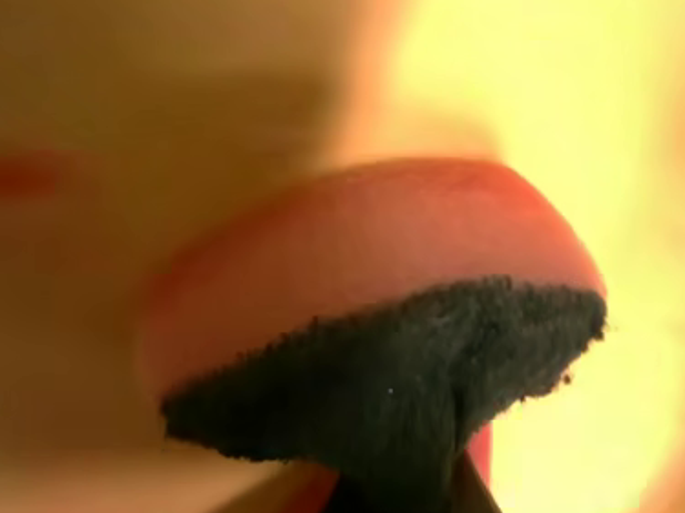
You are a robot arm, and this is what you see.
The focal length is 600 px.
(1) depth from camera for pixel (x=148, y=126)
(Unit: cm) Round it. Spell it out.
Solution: eight centimetres
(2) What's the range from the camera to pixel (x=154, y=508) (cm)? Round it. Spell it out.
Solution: ten centimetres
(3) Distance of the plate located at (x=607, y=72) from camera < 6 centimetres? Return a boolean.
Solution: false
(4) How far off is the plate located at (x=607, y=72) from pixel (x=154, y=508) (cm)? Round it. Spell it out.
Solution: ten centimetres
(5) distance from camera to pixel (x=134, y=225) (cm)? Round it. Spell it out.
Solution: eight centimetres
